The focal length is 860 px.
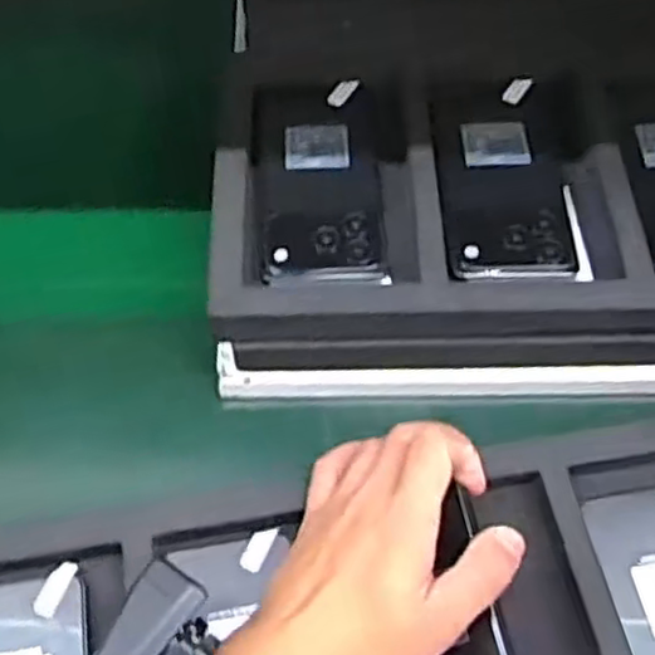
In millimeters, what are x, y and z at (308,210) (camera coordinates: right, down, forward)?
(-12, -71, 514)

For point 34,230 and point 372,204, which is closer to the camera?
point 372,204

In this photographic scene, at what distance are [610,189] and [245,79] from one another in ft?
0.807

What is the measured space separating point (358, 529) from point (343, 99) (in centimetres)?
29.5

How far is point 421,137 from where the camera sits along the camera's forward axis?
21.38 inches

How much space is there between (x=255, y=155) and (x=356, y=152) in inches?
2.55

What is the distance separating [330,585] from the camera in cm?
39.4

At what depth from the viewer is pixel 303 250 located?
500 mm

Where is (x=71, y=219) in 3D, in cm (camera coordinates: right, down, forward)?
(-17.8, -7.5, 58.2)

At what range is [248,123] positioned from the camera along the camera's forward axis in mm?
566

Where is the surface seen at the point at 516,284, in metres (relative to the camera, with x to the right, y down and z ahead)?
(0.108, -0.025, 0.496)

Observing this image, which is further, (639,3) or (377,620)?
(639,3)

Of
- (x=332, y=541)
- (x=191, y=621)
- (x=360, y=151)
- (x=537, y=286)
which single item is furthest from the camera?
(x=360, y=151)

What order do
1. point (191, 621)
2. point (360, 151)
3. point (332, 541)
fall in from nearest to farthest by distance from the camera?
1. point (191, 621)
2. point (332, 541)
3. point (360, 151)

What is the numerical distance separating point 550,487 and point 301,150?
0.821 feet

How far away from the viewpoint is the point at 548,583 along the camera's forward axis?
45.3 centimetres

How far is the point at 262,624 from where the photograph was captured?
40.1 centimetres

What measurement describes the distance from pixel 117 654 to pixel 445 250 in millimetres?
277

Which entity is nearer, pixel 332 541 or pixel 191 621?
pixel 191 621

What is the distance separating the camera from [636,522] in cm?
47.5

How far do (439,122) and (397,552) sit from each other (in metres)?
0.286

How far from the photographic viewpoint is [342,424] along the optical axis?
0.522 metres

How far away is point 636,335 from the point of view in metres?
0.498
